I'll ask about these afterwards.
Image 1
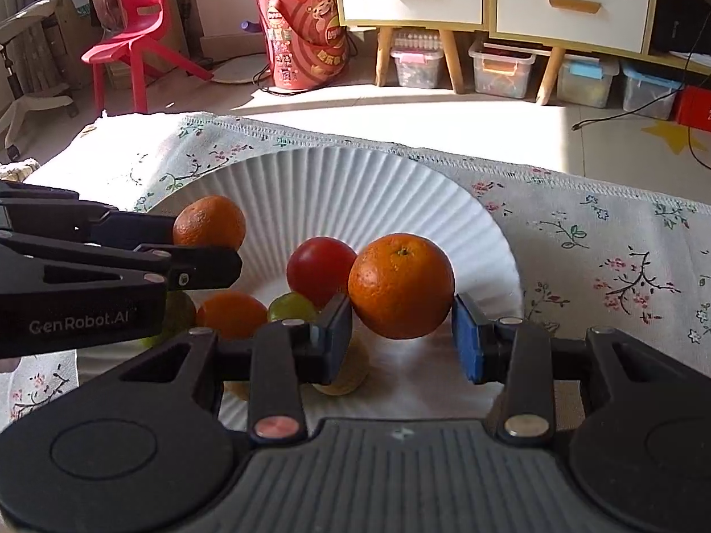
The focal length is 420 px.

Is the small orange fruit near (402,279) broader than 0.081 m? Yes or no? No.
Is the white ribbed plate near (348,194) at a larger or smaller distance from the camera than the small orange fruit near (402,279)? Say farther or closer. Farther.
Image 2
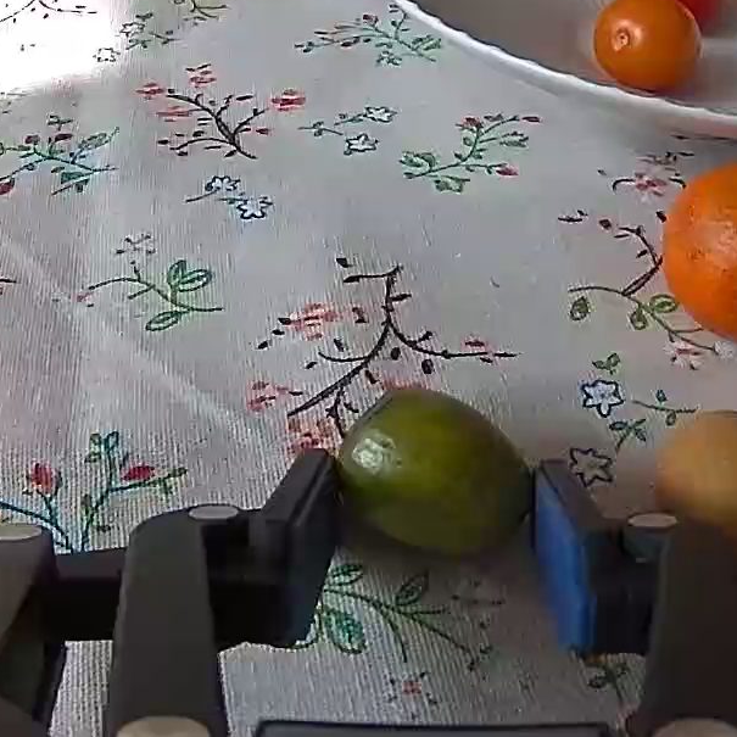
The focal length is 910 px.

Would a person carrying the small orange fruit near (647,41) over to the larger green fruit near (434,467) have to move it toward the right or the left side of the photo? Left.
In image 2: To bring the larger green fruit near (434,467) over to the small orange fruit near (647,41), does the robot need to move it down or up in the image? Up.
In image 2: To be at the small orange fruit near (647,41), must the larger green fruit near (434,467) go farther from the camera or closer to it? Farther.
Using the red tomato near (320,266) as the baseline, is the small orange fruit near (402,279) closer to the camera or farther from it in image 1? Closer.
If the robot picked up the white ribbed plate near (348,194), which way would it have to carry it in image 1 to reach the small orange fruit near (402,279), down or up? Down.
